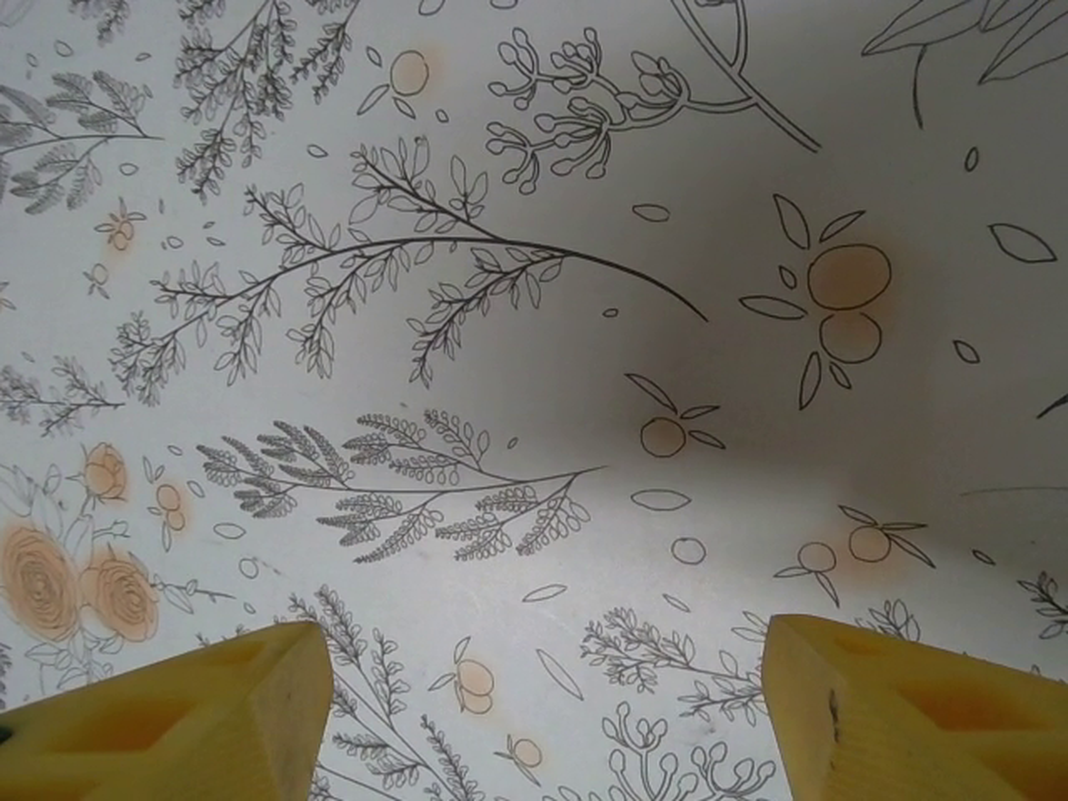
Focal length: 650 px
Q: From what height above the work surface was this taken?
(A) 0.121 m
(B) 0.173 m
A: (A) 0.121 m
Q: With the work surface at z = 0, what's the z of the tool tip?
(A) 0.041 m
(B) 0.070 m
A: (A) 0.041 m
